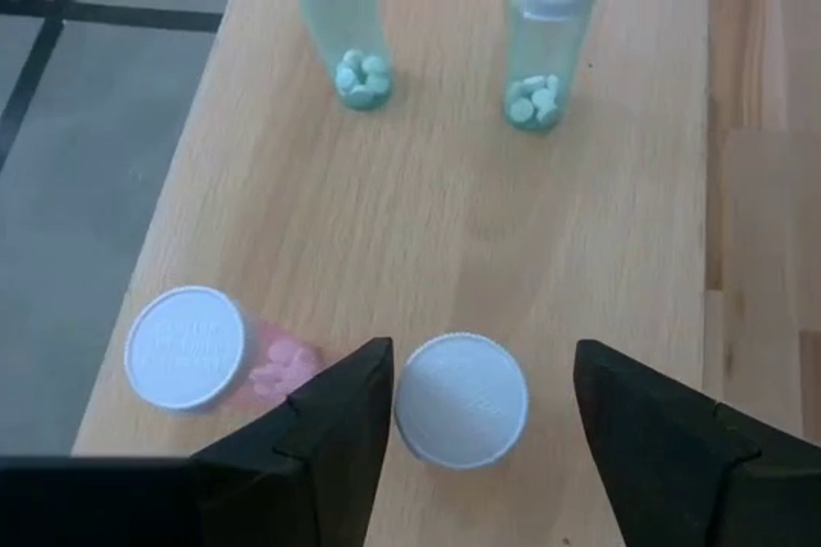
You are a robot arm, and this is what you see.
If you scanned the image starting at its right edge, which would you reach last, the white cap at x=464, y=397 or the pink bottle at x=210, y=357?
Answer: the pink bottle
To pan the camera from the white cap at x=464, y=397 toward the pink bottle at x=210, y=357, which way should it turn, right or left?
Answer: left
